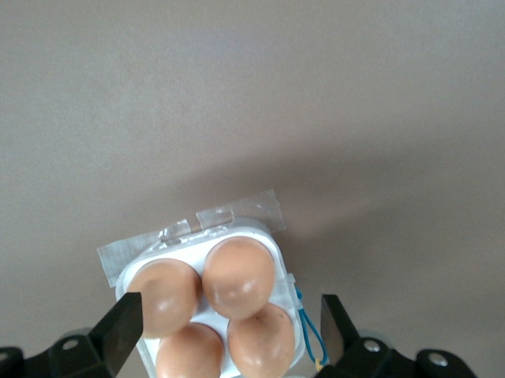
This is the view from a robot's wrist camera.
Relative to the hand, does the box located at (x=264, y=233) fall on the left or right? right
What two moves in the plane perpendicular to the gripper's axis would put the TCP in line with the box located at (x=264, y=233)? right: 1.7 cm, up: 3.1 cm
